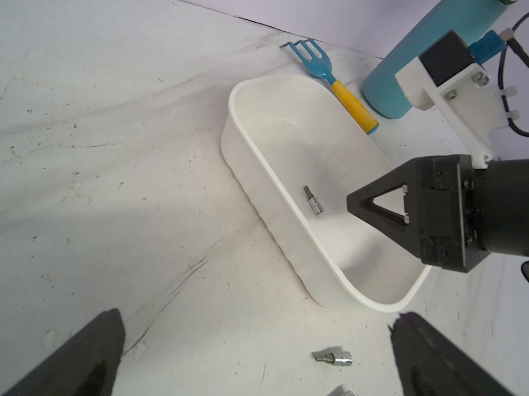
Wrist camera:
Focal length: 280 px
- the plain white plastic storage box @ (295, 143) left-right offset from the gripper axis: right by 4.4 centimeters
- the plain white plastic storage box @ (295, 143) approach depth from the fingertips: 28.8 centimeters
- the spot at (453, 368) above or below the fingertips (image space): below
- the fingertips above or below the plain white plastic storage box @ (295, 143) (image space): below
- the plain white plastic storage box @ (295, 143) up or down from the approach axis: down
